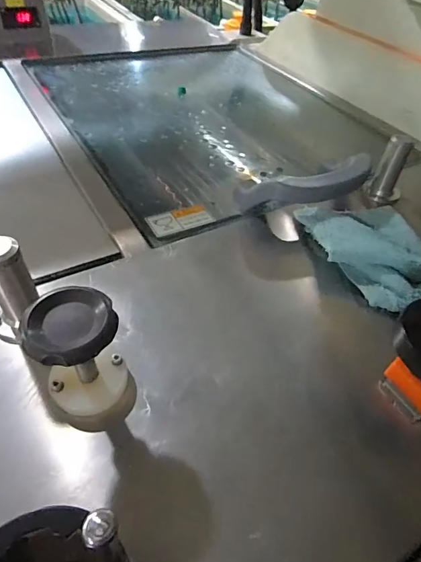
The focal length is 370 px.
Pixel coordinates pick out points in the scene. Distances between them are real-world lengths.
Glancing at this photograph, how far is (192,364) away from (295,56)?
105.2cm

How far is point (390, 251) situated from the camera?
495 mm

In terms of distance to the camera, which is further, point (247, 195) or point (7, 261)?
point (247, 195)

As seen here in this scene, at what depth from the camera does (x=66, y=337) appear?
0.30 meters

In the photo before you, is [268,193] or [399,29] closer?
[268,193]

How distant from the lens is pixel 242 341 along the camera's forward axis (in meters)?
0.43

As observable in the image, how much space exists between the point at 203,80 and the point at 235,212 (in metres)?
0.62

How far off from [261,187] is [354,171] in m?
0.16

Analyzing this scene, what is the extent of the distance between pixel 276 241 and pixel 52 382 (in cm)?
37.1

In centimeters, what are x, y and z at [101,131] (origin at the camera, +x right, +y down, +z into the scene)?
(-22.0, -30.2, 77.4)

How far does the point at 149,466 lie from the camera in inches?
13.01

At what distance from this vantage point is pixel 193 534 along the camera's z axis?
0.976ft

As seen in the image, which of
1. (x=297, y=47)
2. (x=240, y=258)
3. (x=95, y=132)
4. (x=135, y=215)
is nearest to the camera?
(x=240, y=258)

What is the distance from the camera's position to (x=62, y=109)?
83.2 cm

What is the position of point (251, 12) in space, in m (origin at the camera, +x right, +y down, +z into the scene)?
(0.148, -0.959, 1.355)

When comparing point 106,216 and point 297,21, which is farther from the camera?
point 297,21

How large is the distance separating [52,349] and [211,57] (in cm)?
114.3

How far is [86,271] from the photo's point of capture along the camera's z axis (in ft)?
1.62

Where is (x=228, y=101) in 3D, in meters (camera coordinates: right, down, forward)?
(0.046, -0.447, 0.944)

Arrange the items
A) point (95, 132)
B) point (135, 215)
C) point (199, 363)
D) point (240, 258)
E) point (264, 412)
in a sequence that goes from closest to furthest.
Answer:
1. point (264, 412)
2. point (199, 363)
3. point (240, 258)
4. point (135, 215)
5. point (95, 132)

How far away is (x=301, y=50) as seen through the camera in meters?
1.08

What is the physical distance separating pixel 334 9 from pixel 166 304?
96.5 centimetres

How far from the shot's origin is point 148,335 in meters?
0.43
